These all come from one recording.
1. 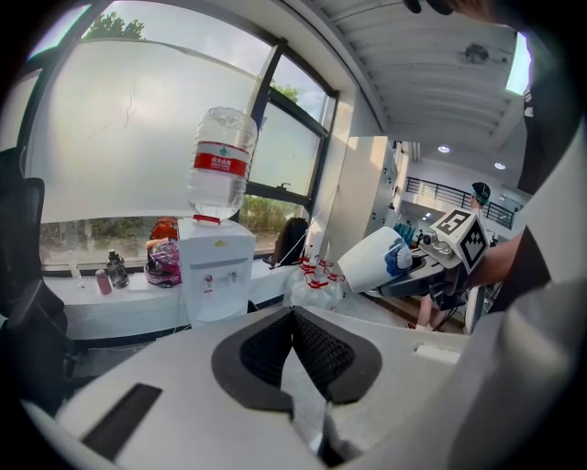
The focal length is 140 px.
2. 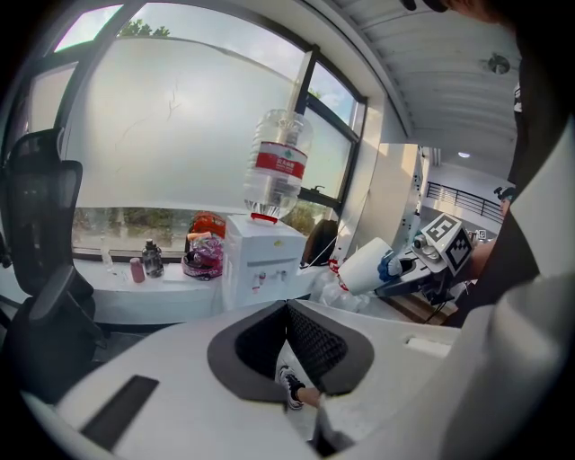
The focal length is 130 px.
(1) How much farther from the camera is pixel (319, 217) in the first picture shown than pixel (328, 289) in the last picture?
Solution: 56.6cm
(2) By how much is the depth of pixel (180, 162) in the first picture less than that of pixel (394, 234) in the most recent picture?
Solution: 38.9cm
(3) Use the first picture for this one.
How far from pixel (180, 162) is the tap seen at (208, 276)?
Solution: 81.3cm
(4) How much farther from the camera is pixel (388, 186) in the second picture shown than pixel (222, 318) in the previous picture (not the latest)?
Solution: 58.4cm
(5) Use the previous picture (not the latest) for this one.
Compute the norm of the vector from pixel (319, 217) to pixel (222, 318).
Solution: 135.7cm
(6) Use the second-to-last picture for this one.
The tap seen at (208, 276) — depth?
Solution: 49.6cm
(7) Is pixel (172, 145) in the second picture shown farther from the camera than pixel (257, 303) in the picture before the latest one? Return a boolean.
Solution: false
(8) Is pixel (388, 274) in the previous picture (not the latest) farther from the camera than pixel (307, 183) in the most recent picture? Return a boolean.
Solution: false
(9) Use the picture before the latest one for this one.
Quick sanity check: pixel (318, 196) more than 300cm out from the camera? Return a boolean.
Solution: false
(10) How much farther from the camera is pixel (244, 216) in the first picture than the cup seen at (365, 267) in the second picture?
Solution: 103.1cm
